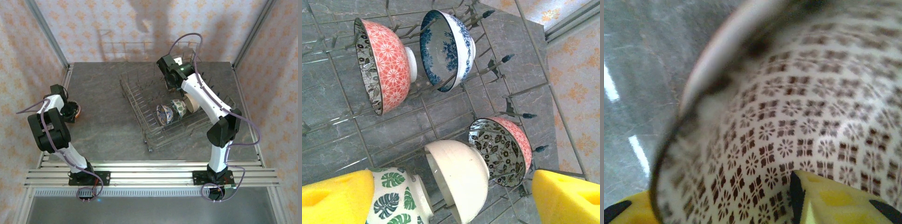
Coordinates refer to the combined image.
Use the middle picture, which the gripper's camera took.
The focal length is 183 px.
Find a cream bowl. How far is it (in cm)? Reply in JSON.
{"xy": [458, 175], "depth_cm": 20.7}
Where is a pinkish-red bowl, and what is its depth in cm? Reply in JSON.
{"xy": [388, 65], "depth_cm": 18.6}
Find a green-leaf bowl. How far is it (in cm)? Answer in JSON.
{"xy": [395, 200], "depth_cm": 18.9}
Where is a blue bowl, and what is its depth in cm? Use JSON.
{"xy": [446, 49], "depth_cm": 31.6}
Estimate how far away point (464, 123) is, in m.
0.378
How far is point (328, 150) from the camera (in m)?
0.276
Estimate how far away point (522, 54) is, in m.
0.487
